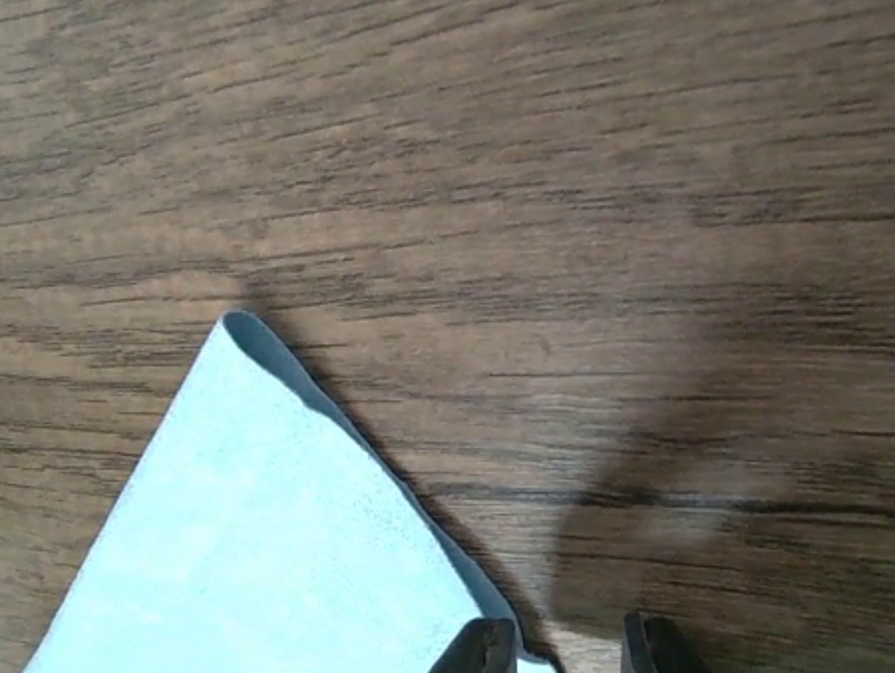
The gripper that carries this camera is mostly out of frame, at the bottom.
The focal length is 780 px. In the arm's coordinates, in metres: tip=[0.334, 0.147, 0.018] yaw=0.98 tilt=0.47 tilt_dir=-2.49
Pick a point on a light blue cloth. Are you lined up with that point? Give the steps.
Light blue cloth: pixel (269, 594)
Where the gripper would land: (587, 635)
Gap right in the picture ~ -0.055 m
Gap up in the picture ~ -0.008 m (measured parallel to the ground, though from here the point appears above the landing spot)
Picture right, in the arm's axes = (cos(yaw), sin(yaw)) = (cos(0.98), sin(0.98)) = (0.557, 0.830)
Picture up, in the arm's axes = (-sin(yaw), cos(yaw)) = (-0.830, 0.557)
Move = gap right * picture right + gap up * picture up = -0.055 * (0.557, 0.830) + (-0.008) * (-0.830, 0.557) = (-0.024, -0.050) m
Target = tip + move = (0.334, 0.147) + (-0.024, -0.050) = (0.310, 0.097) m
Distance to move = sqrt((-0.024)**2 + (-0.050)**2) = 0.055 m
Lined up (within 0.02 m)? 0.055 >= 0.02, so no
